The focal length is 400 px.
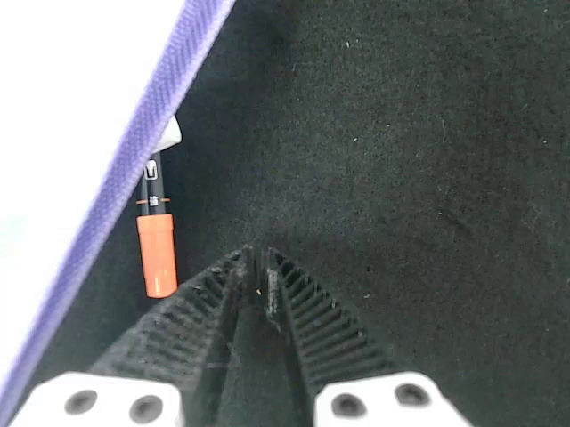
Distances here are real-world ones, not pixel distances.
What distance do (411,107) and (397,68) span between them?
1.6cm

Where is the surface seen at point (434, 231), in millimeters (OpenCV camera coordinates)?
(53, 7, 150)

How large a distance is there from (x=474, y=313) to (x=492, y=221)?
3.5 centimetres

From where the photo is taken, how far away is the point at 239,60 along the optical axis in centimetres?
14.9

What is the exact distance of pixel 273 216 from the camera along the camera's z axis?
0.149 meters

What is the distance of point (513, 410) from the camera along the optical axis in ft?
0.488

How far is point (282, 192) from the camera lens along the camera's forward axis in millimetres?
148

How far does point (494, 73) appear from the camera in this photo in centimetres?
15.5

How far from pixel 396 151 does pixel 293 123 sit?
0.132 ft

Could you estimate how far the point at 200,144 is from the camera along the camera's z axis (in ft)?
0.487

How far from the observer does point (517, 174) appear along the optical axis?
0.153 m

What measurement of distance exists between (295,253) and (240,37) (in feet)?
0.269

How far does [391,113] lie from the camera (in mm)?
151

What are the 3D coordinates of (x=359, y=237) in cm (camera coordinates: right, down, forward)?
(2.5, 0.9, 14.9)

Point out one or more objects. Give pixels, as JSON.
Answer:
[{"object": "orange-capped marker", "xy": [156, 240]}]
